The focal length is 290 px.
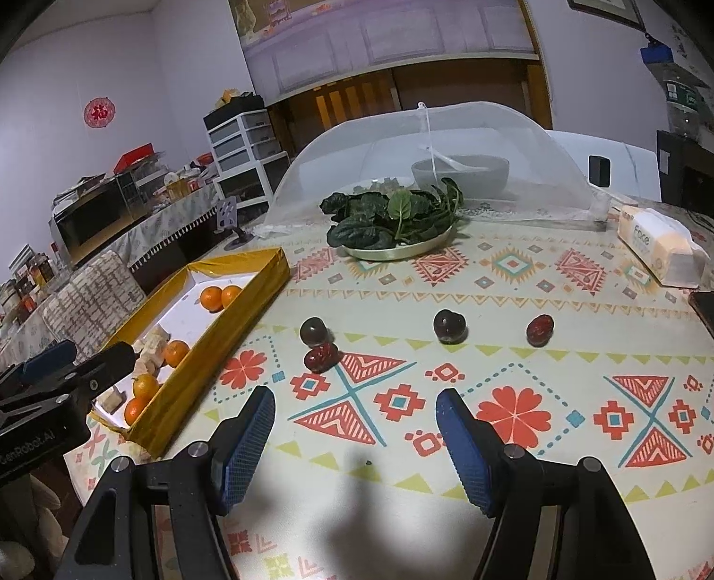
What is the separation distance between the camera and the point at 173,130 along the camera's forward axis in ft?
5.395

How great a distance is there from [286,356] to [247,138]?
1509mm

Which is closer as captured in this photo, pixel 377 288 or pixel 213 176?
pixel 377 288

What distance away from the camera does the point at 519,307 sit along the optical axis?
0.253 metres

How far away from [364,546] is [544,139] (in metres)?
0.569

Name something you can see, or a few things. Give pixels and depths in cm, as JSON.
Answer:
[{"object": "date", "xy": [321, 358], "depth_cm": 24.1}]

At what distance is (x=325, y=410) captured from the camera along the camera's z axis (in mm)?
209

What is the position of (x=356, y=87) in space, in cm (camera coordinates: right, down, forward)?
(0.0, -116.7, 136.8)

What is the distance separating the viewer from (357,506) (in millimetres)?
139

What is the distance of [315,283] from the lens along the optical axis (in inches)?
15.06

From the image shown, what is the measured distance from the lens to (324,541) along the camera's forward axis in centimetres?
12.1

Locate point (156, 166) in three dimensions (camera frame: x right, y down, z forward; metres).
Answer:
(-1.317, -0.854, 1.460)

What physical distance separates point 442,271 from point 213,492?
322 mm

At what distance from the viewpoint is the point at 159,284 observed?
1.486 metres

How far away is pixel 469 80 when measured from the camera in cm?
111.3

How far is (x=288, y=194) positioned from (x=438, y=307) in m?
0.461

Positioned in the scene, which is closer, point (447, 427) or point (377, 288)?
point (447, 427)

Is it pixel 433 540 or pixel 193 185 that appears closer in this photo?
pixel 433 540
